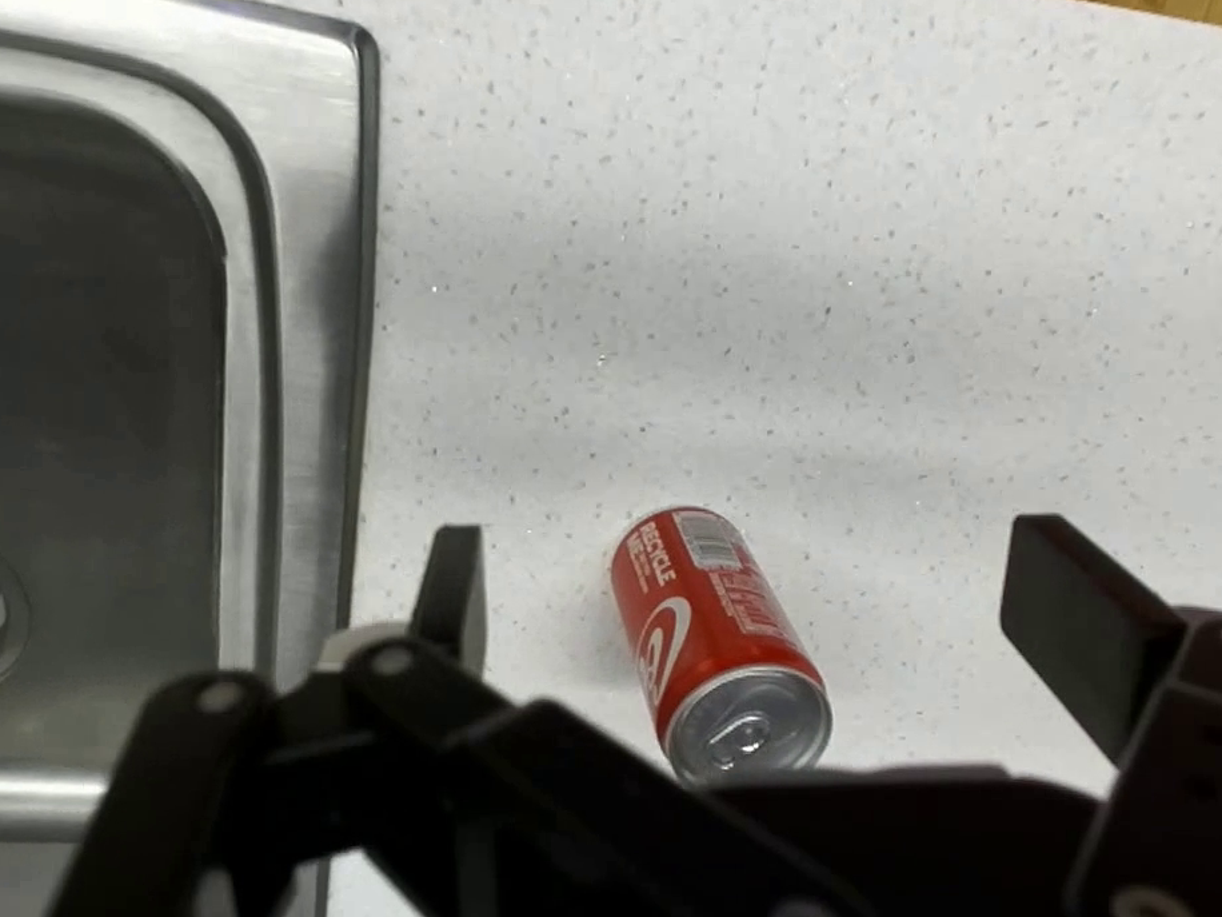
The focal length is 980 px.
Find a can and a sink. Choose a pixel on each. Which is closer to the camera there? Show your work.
Can: pixel (694, 606), depth ≈ 33.2 cm
Sink: pixel (34, 323), depth ≈ 44.9 cm
Comparison: 33.2 < 44.9
Answer: can
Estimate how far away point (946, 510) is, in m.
0.409
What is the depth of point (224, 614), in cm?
37.5
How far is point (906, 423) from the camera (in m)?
0.389
